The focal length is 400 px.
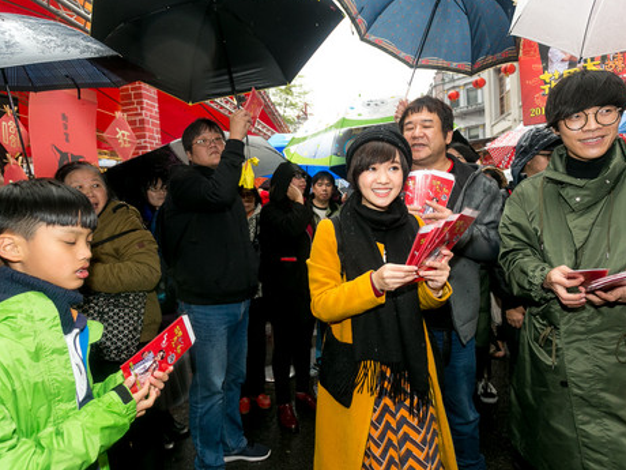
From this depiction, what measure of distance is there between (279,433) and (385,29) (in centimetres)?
373

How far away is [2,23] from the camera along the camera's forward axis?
1.95 m

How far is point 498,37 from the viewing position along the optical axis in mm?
3494

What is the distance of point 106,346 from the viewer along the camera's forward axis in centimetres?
240

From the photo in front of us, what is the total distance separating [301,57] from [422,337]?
8.22 ft

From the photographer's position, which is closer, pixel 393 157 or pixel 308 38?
pixel 393 157

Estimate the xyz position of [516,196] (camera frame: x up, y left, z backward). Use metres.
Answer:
(0.20, -1.04, -2.01)

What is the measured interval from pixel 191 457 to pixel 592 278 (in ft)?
10.1

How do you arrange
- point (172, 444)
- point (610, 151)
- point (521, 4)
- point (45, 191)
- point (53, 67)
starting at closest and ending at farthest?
point (45, 191) → point (610, 151) → point (521, 4) → point (53, 67) → point (172, 444)

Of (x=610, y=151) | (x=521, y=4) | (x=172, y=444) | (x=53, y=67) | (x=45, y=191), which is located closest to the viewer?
(x=45, y=191)

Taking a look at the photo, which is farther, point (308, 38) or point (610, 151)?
point (308, 38)

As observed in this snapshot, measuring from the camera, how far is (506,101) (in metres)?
17.7

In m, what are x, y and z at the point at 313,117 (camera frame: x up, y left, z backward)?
(1.93, -0.02, -6.58)

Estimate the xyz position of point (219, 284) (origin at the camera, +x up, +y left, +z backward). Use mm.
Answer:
(-316, 603, -2674)

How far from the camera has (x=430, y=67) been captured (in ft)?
12.3

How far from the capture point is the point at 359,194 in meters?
2.07

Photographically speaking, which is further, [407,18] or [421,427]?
[407,18]

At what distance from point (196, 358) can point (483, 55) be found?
3.56 meters

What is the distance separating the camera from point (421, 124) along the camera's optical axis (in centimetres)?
251

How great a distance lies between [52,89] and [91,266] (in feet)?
4.67

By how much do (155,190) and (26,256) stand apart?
2534 millimetres

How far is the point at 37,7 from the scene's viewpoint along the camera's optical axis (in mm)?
5022

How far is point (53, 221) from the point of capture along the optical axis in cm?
142
